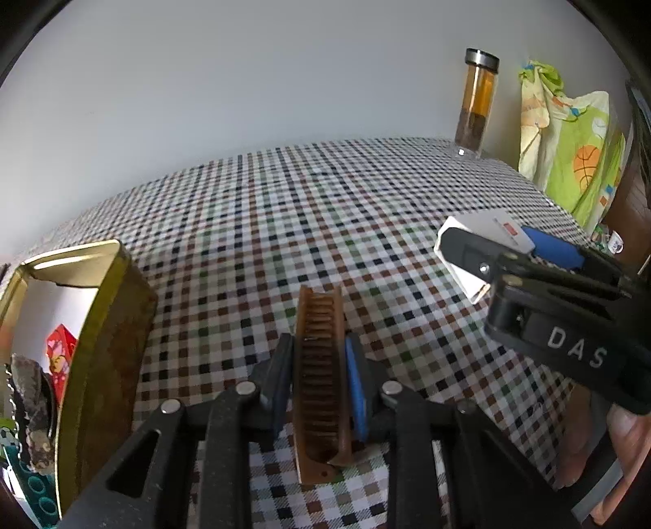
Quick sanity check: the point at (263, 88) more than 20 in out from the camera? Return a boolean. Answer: false
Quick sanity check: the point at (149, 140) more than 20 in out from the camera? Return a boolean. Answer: false
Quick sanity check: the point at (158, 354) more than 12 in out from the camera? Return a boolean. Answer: false
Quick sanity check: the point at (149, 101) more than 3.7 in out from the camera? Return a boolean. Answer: true
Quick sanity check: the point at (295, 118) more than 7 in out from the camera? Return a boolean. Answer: true
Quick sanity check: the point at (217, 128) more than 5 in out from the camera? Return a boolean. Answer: true
